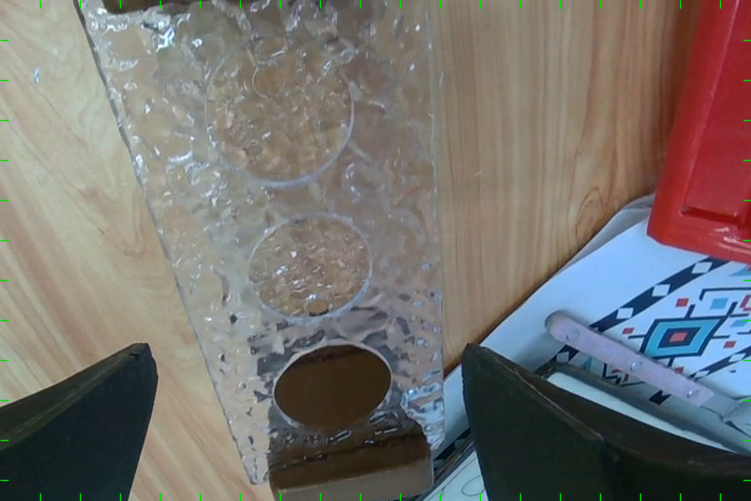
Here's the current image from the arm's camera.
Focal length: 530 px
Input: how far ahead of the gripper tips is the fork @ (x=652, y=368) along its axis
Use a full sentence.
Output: The fingertips would come level with the fork @ (x=652, y=368) after a forward move of 6.1 cm.
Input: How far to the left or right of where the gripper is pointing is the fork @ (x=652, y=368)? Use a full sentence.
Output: The side offset from the fingertips to the fork @ (x=652, y=368) works out to 18.3 cm right.
